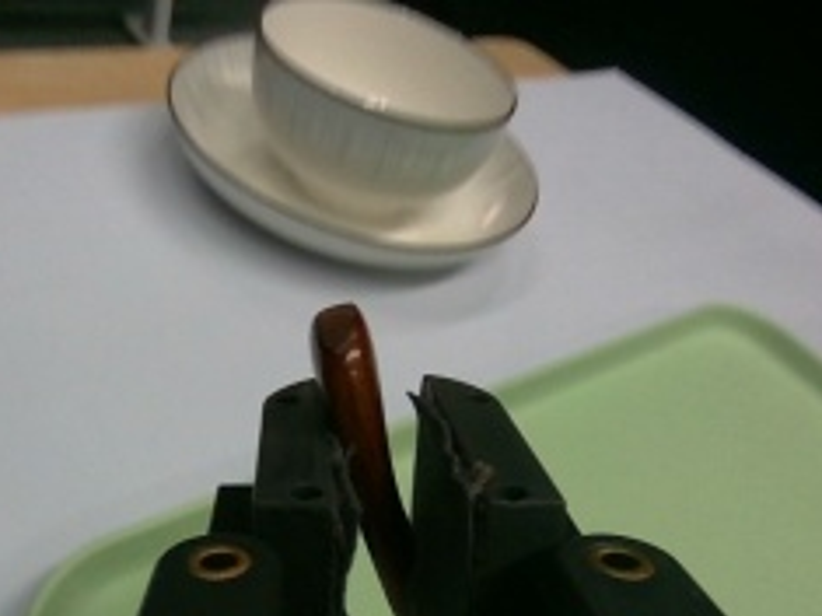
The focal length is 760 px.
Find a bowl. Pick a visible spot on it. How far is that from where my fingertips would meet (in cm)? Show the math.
Where the fingertips would meet: pixel (369, 471), depth ≈ 11.4 cm
Bowl: pixel (393, 78), depth ≈ 36.4 cm
Ahead = object depth - fingertip depth = 36.4 - 11.4 = 25.0 cm
Right of the fingertips ≈ 3.3 cm
Down from the fingertips ≈ -17.2 cm
Total distance = √(ahead² + right² + down²) = √(25.0² + 3.3² + (-17.2)²) = 30.5 cm
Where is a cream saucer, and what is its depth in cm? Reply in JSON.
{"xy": [470, 218], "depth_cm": 35.7}
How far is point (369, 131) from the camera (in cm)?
29.1
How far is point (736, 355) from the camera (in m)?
0.370
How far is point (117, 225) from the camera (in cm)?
31.5
